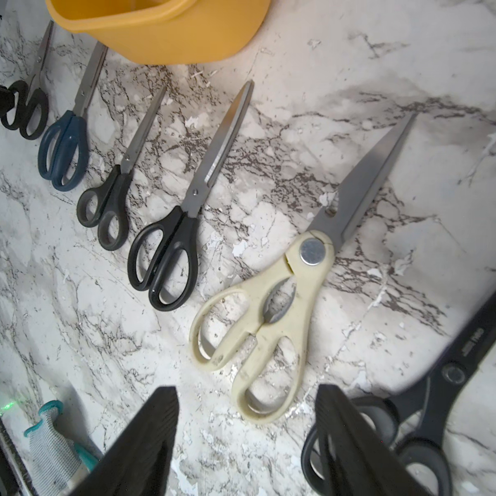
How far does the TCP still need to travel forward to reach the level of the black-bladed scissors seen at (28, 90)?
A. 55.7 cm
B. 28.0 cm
B. 28.0 cm
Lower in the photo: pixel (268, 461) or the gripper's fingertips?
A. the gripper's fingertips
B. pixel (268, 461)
B. pixel (268, 461)
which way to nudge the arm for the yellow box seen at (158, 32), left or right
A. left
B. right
A. left
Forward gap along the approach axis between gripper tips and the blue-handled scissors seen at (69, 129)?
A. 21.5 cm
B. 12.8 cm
A. 21.5 cm
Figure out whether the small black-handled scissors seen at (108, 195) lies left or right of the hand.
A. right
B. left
B. left
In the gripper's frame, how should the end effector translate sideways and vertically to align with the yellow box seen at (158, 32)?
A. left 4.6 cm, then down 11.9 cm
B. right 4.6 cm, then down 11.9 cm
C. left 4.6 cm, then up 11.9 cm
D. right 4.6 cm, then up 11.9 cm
C. left 4.6 cm, then up 11.9 cm
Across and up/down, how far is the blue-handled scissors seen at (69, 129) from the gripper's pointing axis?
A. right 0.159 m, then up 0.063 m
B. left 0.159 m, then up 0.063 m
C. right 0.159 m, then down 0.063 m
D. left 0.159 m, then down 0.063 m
B. left 0.159 m, then up 0.063 m
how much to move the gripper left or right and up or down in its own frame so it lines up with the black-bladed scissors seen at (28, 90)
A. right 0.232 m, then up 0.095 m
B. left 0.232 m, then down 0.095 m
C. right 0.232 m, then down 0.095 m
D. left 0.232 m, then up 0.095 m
D. left 0.232 m, then up 0.095 m
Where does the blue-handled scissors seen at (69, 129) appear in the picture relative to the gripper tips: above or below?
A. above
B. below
A. above
